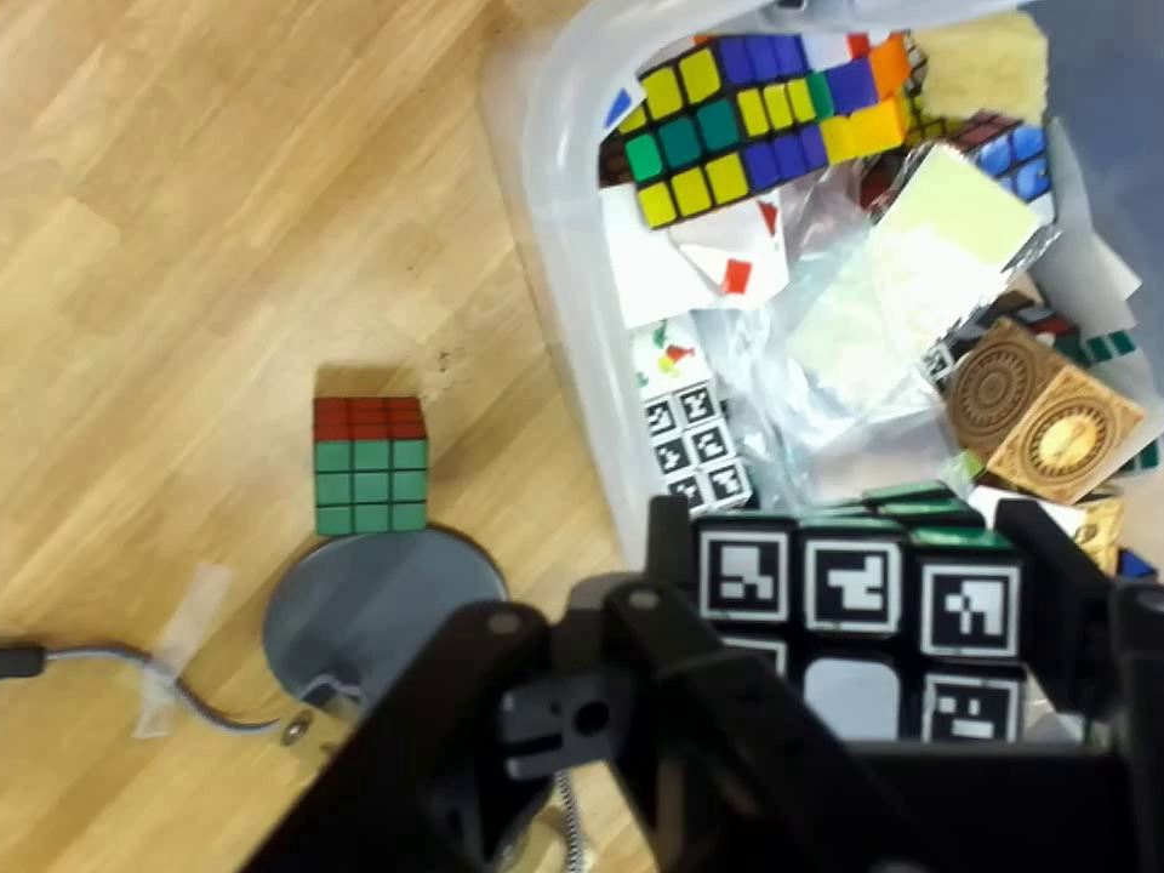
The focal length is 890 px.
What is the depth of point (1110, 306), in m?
0.442
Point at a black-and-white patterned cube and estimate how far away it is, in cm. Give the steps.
Pixel: (970, 705)
Edges: (922, 707), (1021, 707)
Size in the image = 1021 - 922 = 99 px
Real size ≈ 1.6 cm
Distance from the camera = focal length × real size / size in the image = 890 × 1.6 / 99 = 14.4 cm
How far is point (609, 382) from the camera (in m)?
0.228
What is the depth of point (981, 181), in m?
0.395
